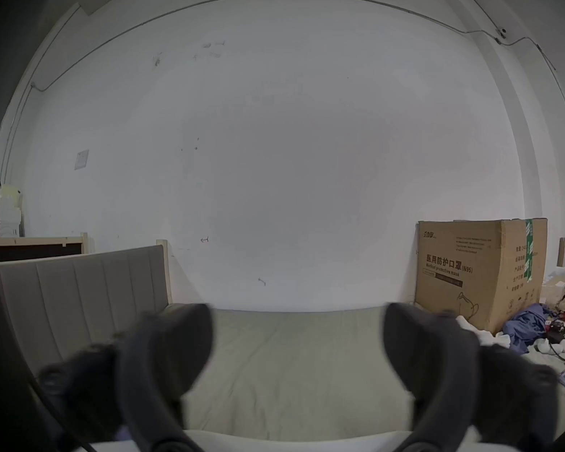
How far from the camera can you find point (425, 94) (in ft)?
3.35

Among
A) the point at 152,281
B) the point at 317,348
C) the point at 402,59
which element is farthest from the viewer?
the point at 402,59

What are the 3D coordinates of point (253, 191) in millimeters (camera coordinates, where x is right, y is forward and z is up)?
(-161, 1101, 185)

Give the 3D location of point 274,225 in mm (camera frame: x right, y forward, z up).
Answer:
(-41, 1096, 5)

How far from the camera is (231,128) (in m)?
1.10

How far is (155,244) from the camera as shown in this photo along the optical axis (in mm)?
1138

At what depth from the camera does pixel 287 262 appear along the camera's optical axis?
1093 millimetres

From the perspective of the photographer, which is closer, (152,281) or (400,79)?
(152,281)

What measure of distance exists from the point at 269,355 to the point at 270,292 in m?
0.45

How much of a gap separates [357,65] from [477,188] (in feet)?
4.09

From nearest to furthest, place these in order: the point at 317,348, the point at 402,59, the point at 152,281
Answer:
the point at 317,348 → the point at 152,281 → the point at 402,59

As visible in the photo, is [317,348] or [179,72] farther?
[179,72]

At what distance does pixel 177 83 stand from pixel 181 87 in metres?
0.06

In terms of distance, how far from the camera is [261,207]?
1099 millimetres

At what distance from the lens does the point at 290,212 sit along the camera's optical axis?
109.0cm

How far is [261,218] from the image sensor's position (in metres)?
1.10

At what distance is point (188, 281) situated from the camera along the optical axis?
112.7 cm

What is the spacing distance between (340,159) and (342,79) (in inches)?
22.91

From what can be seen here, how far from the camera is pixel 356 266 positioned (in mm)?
1071

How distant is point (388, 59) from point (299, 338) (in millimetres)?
1868

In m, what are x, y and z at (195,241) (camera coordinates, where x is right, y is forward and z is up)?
(-0.503, 1.122, -0.093)

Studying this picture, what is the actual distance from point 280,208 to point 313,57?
3.521ft
